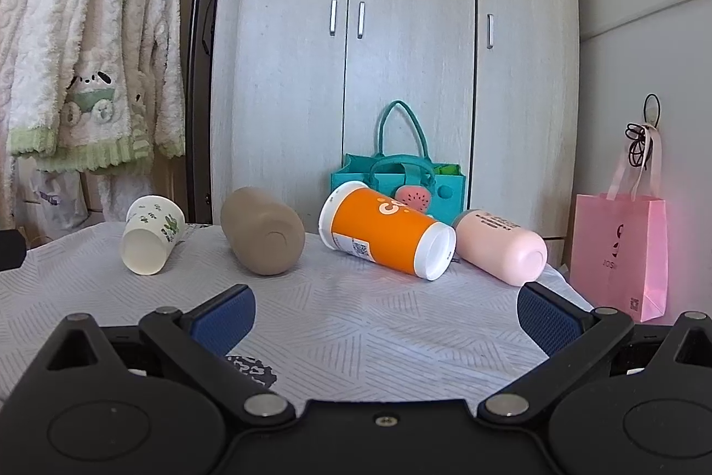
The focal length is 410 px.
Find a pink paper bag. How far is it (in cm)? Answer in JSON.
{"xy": [621, 252], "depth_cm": 80.4}
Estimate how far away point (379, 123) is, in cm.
105.2
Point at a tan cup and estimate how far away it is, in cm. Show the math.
Position in the image: (262, 231)
Edges: (240, 265), (279, 200)
Span in the image = √((279 - 240)² + (265 - 200)²) = 76 px
Physical span ≈ 7.6 cm
Depth = focal length × physical span / span in the image = 410 × 7.6 / 76 = 41.0 cm
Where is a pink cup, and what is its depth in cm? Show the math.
Position in the image: (501, 246)
Edges: (487, 272), (510, 221)
Span in the image = √((510 - 487)² + (272 - 221)²) = 56 px
Physical span ≈ 5.9 cm
Depth = focal length × physical span / span in the image = 410 × 5.9 / 56 = 43.2 cm
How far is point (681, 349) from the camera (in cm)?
6.3
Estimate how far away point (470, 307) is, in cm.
35.2
